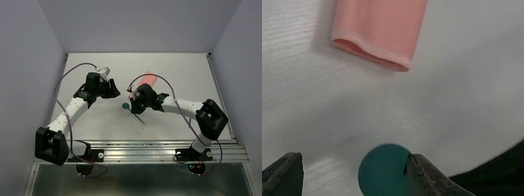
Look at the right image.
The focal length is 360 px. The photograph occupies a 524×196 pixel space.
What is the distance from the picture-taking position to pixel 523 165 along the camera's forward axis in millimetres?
206

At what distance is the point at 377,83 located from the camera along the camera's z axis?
1.064 ft

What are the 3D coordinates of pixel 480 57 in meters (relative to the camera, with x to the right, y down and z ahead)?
(0.091, -0.041, 0.391)

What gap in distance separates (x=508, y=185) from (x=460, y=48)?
0.620 feet

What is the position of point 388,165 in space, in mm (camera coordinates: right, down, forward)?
(-3, 44, 232)

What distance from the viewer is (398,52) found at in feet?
1.012

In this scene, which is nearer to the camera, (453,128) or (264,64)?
(264,64)

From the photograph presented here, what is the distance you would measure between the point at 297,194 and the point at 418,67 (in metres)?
0.234

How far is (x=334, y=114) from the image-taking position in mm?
302

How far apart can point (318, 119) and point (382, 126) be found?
61 millimetres

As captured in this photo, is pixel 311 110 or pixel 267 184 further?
pixel 311 110

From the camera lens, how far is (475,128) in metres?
0.387

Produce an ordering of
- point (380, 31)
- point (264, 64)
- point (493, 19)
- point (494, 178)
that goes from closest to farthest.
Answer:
point (494, 178), point (264, 64), point (380, 31), point (493, 19)

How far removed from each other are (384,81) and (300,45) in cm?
8.2

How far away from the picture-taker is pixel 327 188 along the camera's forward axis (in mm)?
298

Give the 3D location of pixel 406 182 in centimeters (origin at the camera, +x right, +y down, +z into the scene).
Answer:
(0.9, 5.5, 23.6)

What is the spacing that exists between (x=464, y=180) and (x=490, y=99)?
171 millimetres

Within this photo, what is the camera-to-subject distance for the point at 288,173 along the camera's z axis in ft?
0.380

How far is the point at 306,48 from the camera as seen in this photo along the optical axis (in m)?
0.289

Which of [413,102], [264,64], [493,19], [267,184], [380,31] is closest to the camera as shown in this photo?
[267,184]

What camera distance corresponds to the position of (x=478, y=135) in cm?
39.0

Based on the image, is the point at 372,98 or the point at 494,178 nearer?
the point at 494,178

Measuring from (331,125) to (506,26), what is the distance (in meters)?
0.230
